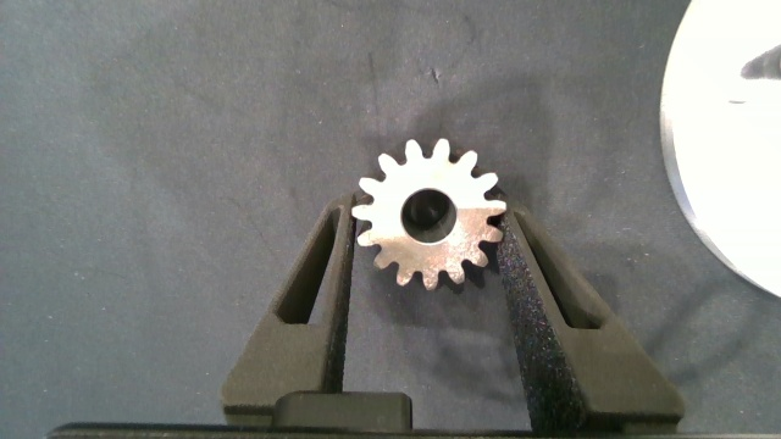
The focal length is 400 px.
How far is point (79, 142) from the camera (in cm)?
14.0
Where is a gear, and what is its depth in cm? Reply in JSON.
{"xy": [430, 212], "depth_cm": 12.6}
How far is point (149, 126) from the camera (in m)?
0.137
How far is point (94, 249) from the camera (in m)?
0.147
